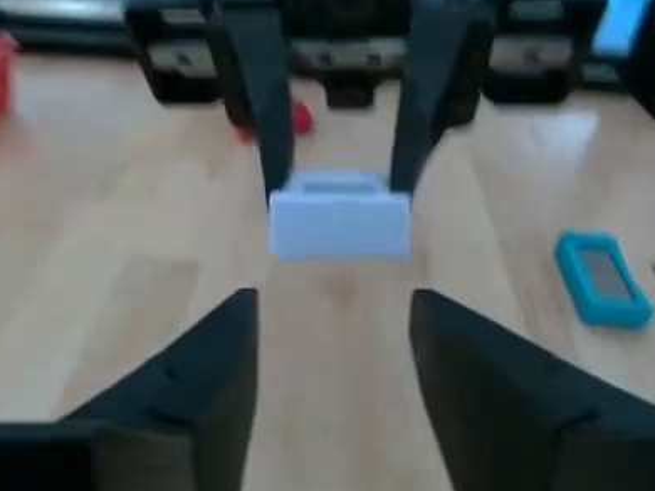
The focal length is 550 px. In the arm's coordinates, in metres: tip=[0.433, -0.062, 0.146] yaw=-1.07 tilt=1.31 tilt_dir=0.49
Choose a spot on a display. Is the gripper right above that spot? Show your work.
Display: pixel (341, 219)
Spot straight below the gripper: below the picture
Offset right in the picture ≈ 0.004 m
Offset up in the picture ≈ 0.028 m
Picture right, in the arm's axes = (cos(yaw), sin(yaw)) = (cos(-1.07), sin(-1.07)) = (0.480, -0.877)
Picture up, in the arm's axes = (-sin(yaw), cos(yaw)) = (0.877, 0.480)
Move = offset right × picture right + offset up × picture up = 0.004 × (0.480, -0.877) + 0.028 × (0.877, 0.480) = (0.026, 0.010) m
New position = tip + move = (0.433, -0.062) + (0.026, 0.010) = (0.459, -0.052) m
Length of the move = √(0.026² + 0.010²) = 0.028 m
Lined up (within 0.02 m)? 0.028 ≥ 0.02, so no
